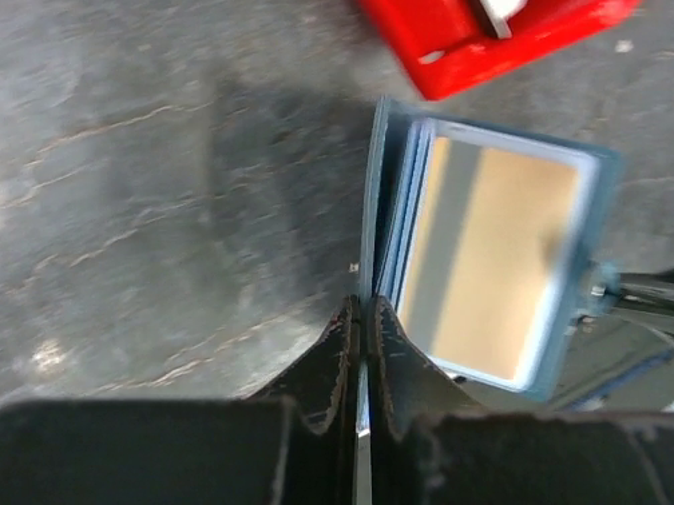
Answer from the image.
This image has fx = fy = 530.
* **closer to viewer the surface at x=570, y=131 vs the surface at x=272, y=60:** the surface at x=272, y=60
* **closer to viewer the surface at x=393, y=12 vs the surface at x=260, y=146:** the surface at x=393, y=12
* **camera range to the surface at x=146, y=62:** 17 cm
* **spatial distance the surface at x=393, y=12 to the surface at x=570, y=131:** 14 cm
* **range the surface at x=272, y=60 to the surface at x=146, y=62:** 4 cm
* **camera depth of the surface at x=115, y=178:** 18 cm
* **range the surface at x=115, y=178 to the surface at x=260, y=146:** 5 cm
